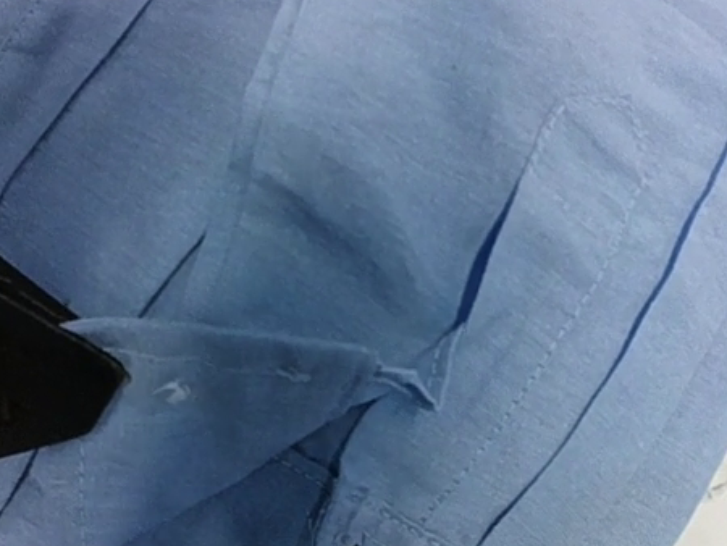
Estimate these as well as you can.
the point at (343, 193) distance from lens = 110mm
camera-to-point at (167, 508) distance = 106mm
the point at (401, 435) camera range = 111mm
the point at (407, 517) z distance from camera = 110mm
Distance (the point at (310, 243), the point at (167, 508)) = 64mm
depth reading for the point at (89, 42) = 114mm
